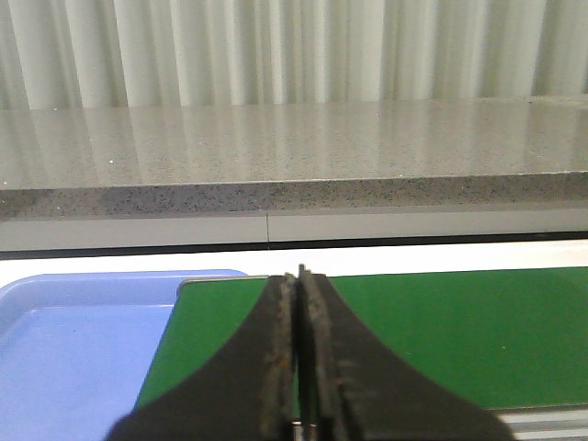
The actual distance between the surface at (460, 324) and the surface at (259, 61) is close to 88 cm.
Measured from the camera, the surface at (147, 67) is 106 cm away.
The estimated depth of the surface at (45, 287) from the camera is 47 cm.
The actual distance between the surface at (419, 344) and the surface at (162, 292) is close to 28 cm.
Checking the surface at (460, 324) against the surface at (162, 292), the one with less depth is the surface at (460, 324).
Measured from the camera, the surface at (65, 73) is 107 cm away.
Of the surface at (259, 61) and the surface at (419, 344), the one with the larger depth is the surface at (259, 61).
